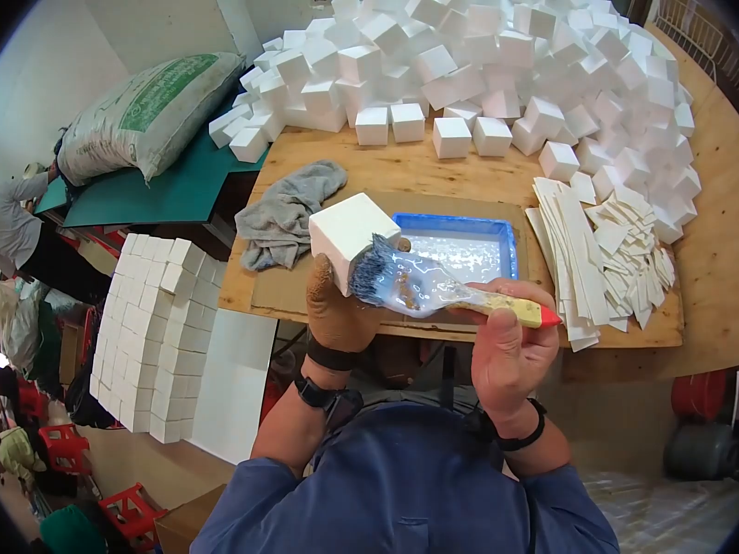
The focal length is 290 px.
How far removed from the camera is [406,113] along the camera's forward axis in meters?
0.544

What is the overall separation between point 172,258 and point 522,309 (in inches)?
30.17

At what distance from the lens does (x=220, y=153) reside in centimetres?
65.9

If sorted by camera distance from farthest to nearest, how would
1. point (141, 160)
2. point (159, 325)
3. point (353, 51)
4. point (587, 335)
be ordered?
point (159, 325) → point (141, 160) → point (353, 51) → point (587, 335)

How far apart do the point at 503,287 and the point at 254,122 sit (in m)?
0.678

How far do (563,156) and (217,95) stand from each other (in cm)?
98.4

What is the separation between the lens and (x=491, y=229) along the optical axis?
0.448m

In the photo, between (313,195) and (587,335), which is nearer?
(587,335)

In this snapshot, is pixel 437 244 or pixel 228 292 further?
pixel 228 292

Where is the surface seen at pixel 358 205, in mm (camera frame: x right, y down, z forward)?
(-11, -72, 283)

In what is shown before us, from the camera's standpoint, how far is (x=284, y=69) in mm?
488

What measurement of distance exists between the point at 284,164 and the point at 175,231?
61.5 centimetres

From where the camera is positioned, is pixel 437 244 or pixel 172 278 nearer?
pixel 437 244

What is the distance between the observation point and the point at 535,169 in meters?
0.539

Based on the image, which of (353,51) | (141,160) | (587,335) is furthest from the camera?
(141,160)

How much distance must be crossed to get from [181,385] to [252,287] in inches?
16.59

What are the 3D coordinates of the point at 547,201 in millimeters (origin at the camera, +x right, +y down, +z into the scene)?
(335, -144, 449)

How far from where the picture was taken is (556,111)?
434mm

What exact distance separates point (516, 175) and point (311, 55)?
0.549 metres

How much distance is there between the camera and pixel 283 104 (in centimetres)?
58.5

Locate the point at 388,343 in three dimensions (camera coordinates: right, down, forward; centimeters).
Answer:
(8.3, 28.3, 119.9)

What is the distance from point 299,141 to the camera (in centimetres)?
62.8

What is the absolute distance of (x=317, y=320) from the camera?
0.327 m
